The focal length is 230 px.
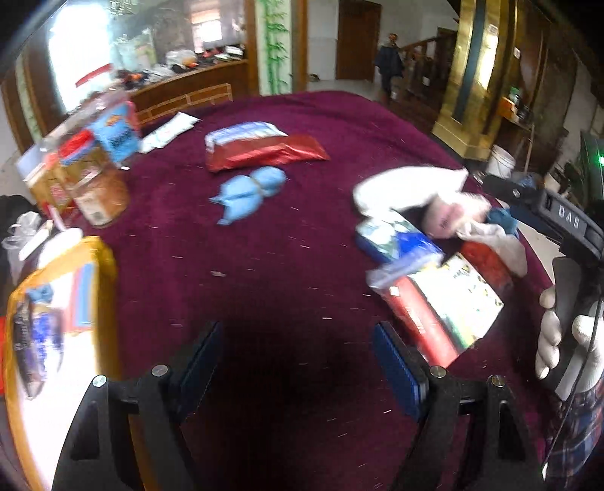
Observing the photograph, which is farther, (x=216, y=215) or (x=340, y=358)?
(x=216, y=215)

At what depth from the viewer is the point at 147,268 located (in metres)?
0.204

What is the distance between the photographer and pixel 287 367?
157 millimetres

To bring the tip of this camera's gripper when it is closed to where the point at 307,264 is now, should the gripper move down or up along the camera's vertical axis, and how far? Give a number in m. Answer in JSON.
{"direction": "up", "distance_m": 0.031}

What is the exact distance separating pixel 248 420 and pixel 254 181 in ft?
0.737

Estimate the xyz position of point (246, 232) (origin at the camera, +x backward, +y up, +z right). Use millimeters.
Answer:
(-230, 28, -52)

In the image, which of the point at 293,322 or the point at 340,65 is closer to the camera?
the point at 293,322

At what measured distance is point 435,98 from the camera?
1993 millimetres

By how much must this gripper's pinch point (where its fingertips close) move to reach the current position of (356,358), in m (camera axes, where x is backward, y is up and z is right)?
(-0.029, -0.039, 0.044)

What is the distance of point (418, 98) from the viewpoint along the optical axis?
2.182 metres

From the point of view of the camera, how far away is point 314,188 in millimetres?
272

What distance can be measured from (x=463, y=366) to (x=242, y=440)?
0.185 m

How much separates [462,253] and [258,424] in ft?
0.780

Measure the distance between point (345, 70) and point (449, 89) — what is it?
3.017 meters

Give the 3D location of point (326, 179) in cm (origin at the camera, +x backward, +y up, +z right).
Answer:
(-28.4, 10.4, 3.6)

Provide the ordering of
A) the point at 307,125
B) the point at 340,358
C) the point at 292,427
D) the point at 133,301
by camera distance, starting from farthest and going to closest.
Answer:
1. the point at 307,125
2. the point at 133,301
3. the point at 340,358
4. the point at 292,427

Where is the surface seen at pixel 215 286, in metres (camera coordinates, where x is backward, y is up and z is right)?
(-0.195, -0.022, -0.073)

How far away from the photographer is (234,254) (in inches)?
8.46

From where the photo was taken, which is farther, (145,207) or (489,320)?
(145,207)

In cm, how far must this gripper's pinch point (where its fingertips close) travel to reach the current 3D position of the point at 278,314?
5.4

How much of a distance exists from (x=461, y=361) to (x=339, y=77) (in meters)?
4.966

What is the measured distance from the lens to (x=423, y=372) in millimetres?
69

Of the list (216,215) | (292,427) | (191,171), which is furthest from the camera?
(191,171)

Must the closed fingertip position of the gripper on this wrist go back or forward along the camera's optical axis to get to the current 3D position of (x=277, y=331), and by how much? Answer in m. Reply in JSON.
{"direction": "forward", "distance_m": 0.042}

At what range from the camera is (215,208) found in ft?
0.822

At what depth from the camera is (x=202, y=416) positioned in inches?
5.16

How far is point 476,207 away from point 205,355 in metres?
0.267
